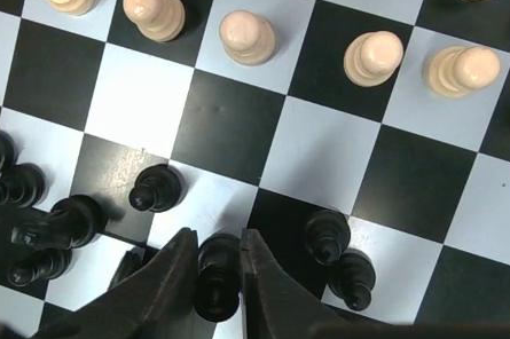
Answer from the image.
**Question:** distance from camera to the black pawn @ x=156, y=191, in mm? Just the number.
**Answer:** 155

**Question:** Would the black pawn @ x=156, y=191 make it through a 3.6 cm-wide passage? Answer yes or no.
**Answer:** yes

